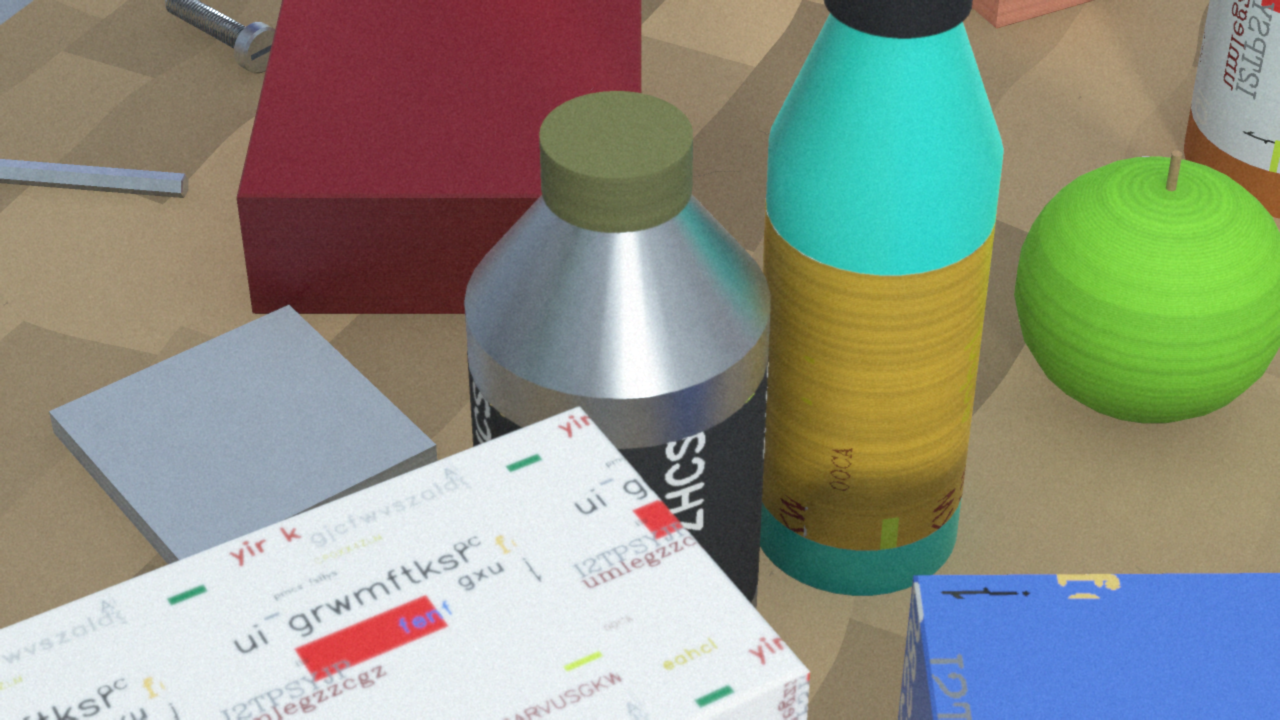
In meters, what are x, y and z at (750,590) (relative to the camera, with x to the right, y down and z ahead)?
(0.025, 0.051, 0.515)

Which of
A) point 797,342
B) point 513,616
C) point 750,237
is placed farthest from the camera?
point 750,237

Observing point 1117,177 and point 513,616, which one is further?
point 1117,177

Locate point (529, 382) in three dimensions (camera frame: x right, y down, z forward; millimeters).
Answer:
(-22, 4, 457)

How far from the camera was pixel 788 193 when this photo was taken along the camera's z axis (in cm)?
48.1

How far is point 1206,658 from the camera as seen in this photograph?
0.442 metres

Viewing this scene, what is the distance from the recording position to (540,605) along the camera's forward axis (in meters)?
0.321

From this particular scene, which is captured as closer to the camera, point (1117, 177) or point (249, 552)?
point (249, 552)

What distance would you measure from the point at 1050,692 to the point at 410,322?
0.792 ft

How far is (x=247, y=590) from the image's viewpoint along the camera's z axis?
0.324 meters

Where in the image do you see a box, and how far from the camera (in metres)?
(410,141), 0.614 metres

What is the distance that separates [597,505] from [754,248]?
0.314m

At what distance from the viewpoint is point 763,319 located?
470 millimetres

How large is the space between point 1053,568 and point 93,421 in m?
0.239

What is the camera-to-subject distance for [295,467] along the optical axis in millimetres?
565

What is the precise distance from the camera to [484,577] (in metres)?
0.325

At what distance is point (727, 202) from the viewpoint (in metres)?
0.661

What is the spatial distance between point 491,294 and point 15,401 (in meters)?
0.184
